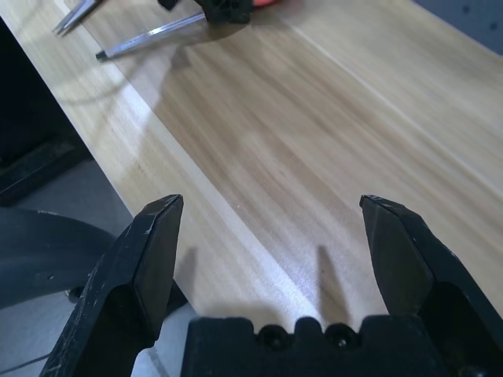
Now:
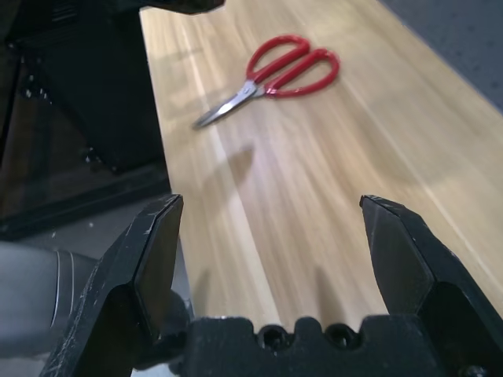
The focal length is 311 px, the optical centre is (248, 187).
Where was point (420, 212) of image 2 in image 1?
[294, 47]
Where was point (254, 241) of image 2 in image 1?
[155, 110]
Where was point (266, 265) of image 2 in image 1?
[172, 125]
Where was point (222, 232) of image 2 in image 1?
[122, 112]
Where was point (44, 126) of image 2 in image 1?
out of view
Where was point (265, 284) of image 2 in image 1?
[175, 139]
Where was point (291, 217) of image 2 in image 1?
[185, 81]
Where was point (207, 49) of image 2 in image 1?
out of view
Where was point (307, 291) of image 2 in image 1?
[215, 132]
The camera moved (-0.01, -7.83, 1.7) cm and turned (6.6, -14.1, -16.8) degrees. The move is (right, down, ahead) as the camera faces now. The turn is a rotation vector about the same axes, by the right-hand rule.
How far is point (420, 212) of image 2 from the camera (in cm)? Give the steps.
Match in image 1: (294, 47)
Lens distortion: small
Corrected for the turn = (294, 47) rotated by (-6.6, 14.1, 16.8) degrees = (408, 109)
Parallax in y = 109 - 212 = -103 px
Pixels from centre = 109 - 187 = -78 px
Depth = (focal length × move down - pixels from centre × move ahead) / parallax = (311 × (-7.83) - (-78) × 1.7) / (-103) = (-2435.13 - (-132.6)) / (-103) = -2302.53 / (-103) = 22.4 cm
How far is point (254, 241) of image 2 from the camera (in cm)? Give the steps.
Match in image 1: (155, 110)
Lens distortion: small
Corrected for the turn = (155, 110) rotated by (-6.6, 14.1, 16.8) degrees = (254, 137)
Parallax in y = 137 - 241 = -104 px
Pixels from centre = 137 - 187 = -50 px
Depth = (focal length × move down - pixels from centre × move ahead) / parallax = (311 × (-7.83) - (-50) × 1.7) / (-104) = (-2435.13 - (-85)) / (-104) = -2350.13 / (-104) = 22.6 cm
